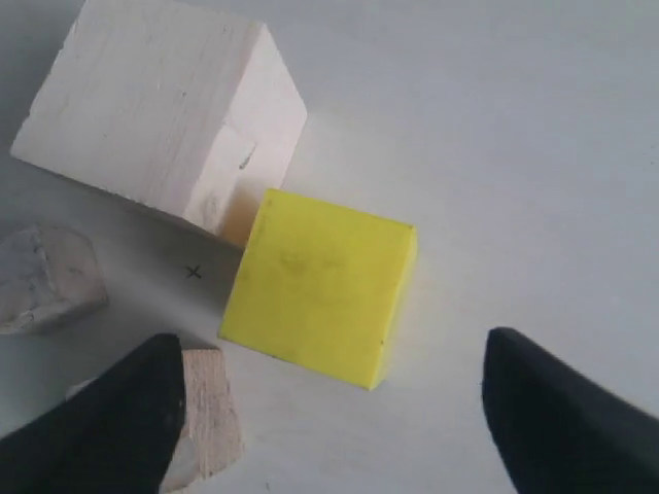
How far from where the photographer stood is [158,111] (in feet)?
0.62

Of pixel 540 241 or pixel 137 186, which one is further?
pixel 540 241

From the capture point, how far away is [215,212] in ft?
0.65

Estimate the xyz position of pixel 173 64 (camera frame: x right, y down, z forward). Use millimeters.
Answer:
(-58, -61, 192)

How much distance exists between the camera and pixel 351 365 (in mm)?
173

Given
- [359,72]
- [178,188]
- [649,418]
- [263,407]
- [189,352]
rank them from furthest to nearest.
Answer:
[359,72] > [263,407] > [189,352] > [178,188] > [649,418]

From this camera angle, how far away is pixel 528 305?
0.727 feet

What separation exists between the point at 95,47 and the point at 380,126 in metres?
0.13

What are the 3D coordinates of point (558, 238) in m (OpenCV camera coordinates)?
(0.102, 0.005, 0.225)

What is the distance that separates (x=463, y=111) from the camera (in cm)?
24.7

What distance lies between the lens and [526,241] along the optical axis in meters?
0.23

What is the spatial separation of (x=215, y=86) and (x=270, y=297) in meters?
0.08

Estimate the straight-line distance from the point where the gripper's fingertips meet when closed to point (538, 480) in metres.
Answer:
0.05

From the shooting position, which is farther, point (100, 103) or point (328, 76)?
point (328, 76)

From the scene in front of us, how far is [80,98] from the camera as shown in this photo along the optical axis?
0.642ft

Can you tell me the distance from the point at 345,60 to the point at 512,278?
137 millimetres

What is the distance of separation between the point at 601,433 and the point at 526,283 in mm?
154

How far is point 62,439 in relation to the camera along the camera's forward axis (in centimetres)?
7.2

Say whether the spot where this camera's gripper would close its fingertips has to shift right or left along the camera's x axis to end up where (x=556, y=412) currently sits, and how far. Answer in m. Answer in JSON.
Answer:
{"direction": "right", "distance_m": 0.039}

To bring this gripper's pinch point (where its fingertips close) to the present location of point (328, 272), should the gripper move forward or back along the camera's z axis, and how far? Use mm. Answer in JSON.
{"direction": "forward", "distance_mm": 62}

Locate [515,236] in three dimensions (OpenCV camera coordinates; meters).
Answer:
(0.084, 0.004, 0.229)

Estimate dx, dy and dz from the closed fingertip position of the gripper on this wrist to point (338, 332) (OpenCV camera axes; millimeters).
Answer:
(2, 3, 57)

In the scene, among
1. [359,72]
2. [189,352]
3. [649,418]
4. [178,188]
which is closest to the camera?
[649,418]

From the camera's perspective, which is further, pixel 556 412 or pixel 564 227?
pixel 564 227

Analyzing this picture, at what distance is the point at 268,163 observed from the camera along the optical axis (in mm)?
233

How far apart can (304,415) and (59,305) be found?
12.2cm

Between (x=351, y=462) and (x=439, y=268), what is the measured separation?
0.09 m
